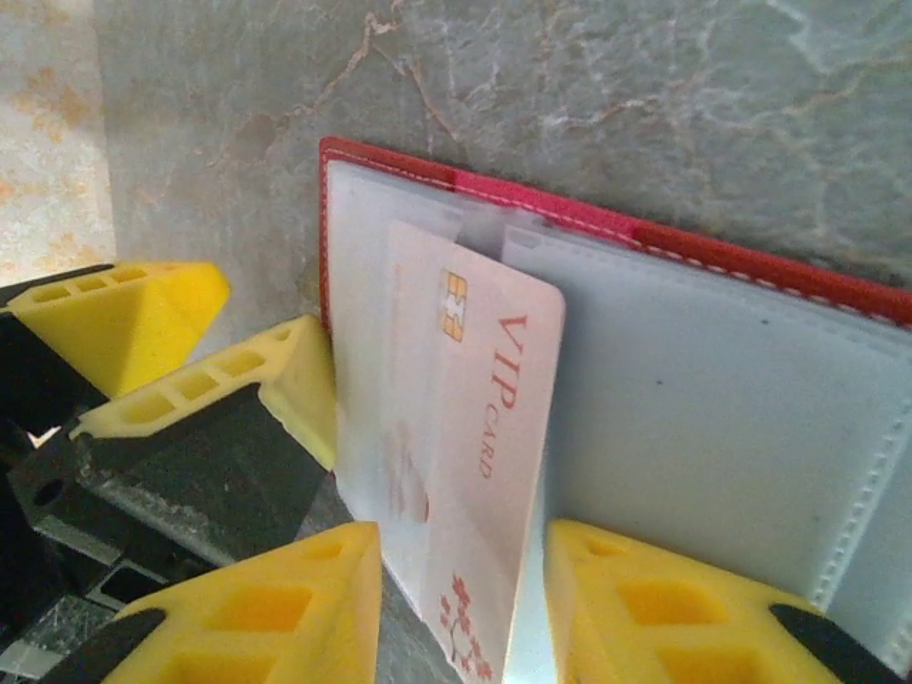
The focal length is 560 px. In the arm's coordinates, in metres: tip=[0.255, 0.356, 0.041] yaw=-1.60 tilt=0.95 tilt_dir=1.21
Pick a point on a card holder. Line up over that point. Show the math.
Card holder: pixel (627, 235)
Where the gripper would land: (507, 529)
Error right in the picture ≈ 0.015 m
Error up in the picture ≈ 0.051 m
Picture right, in the arm's axes = (cos(yaw), sin(yaw)) = (cos(-1.60), sin(-1.60)) = (-0.029, -1.000)
Picture up, in the arm's axes = (-sin(yaw), cos(yaw)) = (1.000, -0.029)
Move = error right · picture right + error up · picture up = 0.015 · (-0.029, -1.000) + 0.051 · (1.000, -0.029) = (0.051, -0.016) m
Target = tip + move = (0.255, 0.356) + (0.051, -0.016) = (0.306, 0.340) m
Length of the move = √(0.051² + (-0.016)²) = 0.053 m
Already lined up (within 0.02 m)? 0.053 ≥ 0.02, so no
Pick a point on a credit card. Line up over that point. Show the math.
Credit card: pixel (485, 413)
Where the gripper would land: (507, 529)
Error right in the picture ≈ -0.008 m
Error up in the picture ≈ 0.020 m
Picture right, in the arm's axes = (cos(yaw), sin(yaw)) = (cos(-1.60), sin(-1.60)) = (-0.029, -1.000)
Picture up, in the arm's axes = (-sin(yaw), cos(yaw)) = (1.000, -0.029)
Move = error right · picture right + error up · picture up = -0.008 · (-0.029, -1.000) + 0.020 · (1.000, -0.029) = (0.020, 0.007) m
Target = tip + move = (0.255, 0.356) + (0.020, 0.007) = (0.275, 0.363) m
Length of the move = √(0.020² + 0.007²) = 0.021 m
Already lined up (within 0.02 m)? 0.021 ≥ 0.02, so no
